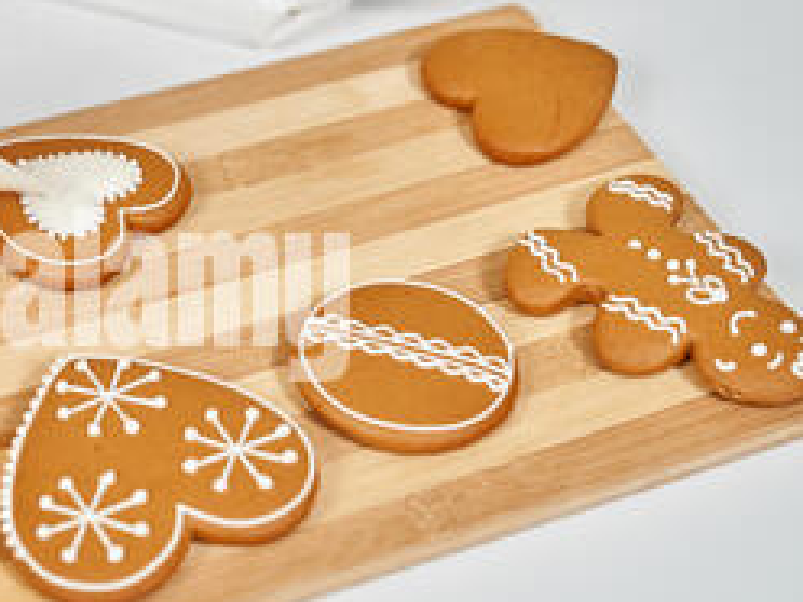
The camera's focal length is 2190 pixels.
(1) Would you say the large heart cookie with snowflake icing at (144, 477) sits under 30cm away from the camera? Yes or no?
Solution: No.
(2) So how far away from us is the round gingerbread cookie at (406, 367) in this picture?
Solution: 69.1cm.
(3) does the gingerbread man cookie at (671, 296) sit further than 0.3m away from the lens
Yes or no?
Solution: Yes.
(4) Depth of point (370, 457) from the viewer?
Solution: 67.9cm.
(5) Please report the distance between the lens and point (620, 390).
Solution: 69.6cm.
